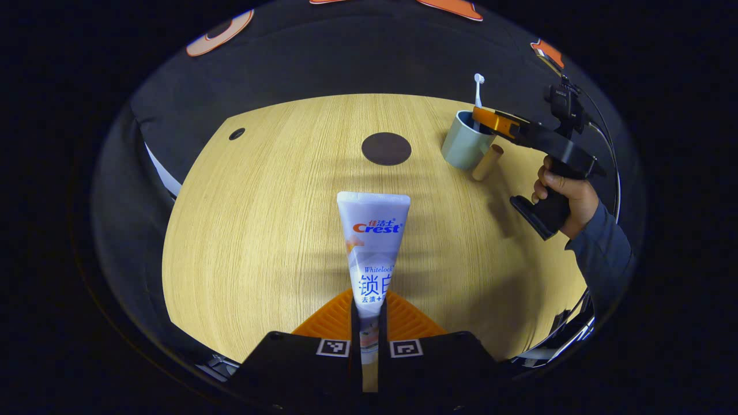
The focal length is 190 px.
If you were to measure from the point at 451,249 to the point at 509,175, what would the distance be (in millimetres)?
263

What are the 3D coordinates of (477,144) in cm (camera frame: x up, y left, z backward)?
(12.9, -18.8, -25.6)

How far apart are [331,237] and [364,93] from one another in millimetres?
561

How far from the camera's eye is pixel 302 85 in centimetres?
44.7

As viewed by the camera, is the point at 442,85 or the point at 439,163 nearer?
the point at 439,163

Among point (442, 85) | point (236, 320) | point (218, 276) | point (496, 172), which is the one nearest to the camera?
point (236, 320)

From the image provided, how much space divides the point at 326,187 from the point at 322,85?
452 millimetres

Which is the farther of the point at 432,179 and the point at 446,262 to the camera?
the point at 432,179

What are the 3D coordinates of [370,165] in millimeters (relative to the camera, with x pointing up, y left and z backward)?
(98, -5, -340)

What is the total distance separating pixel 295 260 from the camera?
0.261m

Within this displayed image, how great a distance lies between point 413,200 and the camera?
0.302m

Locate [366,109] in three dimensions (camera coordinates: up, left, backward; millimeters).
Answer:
(319, 2, -439)

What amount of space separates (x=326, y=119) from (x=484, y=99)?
0.591 metres

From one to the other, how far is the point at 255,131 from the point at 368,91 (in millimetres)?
396

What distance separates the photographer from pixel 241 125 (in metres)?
0.451

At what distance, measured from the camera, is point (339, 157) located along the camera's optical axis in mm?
351

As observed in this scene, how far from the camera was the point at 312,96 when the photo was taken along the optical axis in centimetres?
50.8

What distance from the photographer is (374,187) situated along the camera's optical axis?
1.036 feet

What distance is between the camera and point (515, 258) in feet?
0.805

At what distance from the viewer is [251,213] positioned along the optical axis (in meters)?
0.299

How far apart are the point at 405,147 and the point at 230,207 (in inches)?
15.41

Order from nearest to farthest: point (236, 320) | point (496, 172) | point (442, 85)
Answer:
1. point (236, 320)
2. point (496, 172)
3. point (442, 85)
